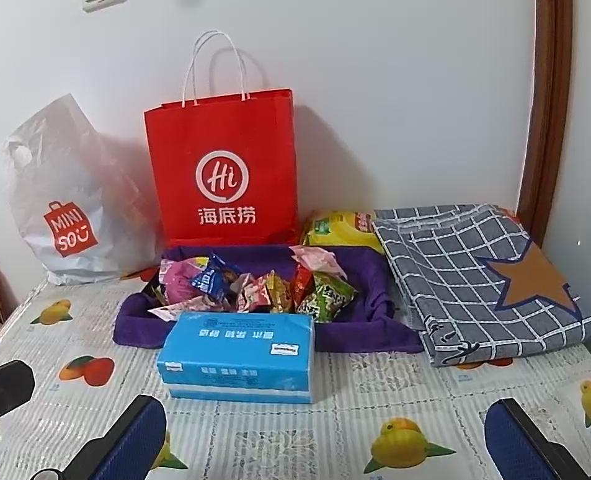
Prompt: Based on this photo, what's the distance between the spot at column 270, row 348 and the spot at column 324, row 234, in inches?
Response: about 12.0 inches

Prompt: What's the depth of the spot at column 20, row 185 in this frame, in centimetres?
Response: about 51.5 centimetres

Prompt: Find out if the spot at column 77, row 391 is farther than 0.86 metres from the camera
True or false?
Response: false

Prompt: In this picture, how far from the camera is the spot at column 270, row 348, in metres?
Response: about 0.359 metres

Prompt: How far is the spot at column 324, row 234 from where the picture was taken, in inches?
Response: about 24.9 inches

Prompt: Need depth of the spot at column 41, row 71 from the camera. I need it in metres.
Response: about 0.579 metres

